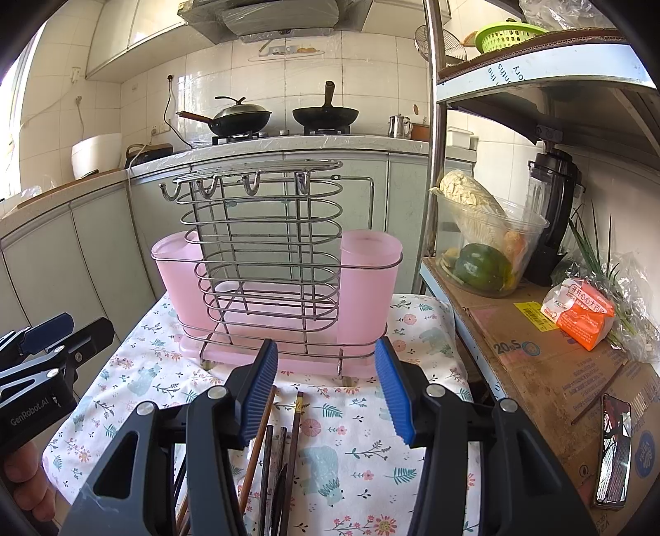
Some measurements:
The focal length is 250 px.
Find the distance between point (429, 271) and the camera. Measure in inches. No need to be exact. 19 inches
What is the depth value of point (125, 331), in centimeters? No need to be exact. 88 centimeters
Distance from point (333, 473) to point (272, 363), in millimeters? 163 millimeters
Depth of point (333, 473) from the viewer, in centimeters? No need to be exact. 19 centimeters
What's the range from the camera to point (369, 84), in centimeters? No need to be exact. 113 centimeters
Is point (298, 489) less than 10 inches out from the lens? Yes
